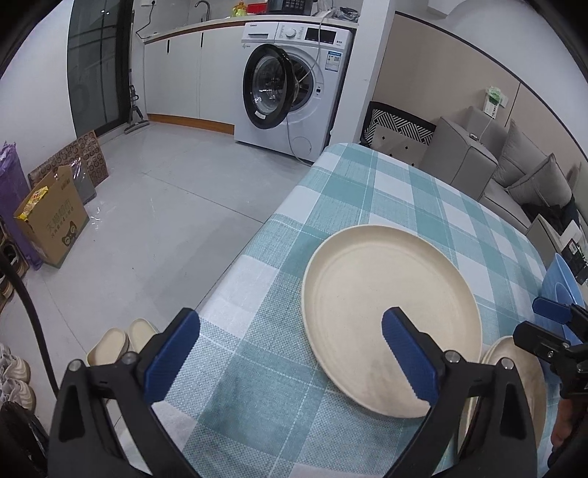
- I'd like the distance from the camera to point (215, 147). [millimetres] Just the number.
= 1337
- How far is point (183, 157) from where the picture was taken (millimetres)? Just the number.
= 1221
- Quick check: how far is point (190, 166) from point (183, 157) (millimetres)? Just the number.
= 155
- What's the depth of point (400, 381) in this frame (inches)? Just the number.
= 5.9
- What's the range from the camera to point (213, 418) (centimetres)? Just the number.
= 11.5
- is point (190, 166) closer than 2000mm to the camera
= Yes.
